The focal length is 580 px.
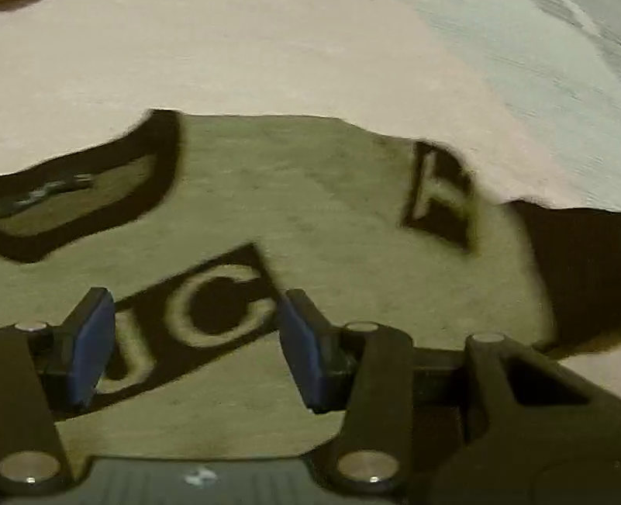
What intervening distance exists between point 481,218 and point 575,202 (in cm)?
11.2

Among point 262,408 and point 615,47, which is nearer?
point 262,408

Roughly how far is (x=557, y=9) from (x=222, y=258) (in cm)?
51.5

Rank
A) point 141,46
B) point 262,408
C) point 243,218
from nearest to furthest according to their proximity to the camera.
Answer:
point 262,408 → point 243,218 → point 141,46

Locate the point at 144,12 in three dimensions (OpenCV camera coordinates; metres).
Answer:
(-0.123, -0.180, 0.396)

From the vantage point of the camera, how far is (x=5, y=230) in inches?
10.32

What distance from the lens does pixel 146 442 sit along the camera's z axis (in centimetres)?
23.3

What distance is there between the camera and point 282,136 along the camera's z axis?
13.17 inches

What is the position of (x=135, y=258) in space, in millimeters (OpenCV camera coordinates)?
(-86, 4, 277)

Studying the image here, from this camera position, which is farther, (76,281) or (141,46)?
(141,46)

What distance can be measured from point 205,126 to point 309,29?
0.162 m

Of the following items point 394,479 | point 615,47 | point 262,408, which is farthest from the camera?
point 615,47

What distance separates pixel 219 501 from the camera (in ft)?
0.194

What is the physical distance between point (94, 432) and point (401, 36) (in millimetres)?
389

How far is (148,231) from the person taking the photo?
0.937 feet

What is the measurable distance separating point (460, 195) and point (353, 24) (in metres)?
0.198

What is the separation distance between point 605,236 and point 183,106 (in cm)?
30.8

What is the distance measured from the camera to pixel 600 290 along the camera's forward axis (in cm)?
34.7

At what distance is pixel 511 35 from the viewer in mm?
513

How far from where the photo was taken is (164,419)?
0.791ft

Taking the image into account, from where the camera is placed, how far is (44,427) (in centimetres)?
6.7

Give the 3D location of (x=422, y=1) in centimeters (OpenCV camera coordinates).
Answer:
(11.4, -23.1, 50.3)

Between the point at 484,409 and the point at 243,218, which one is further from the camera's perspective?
the point at 243,218
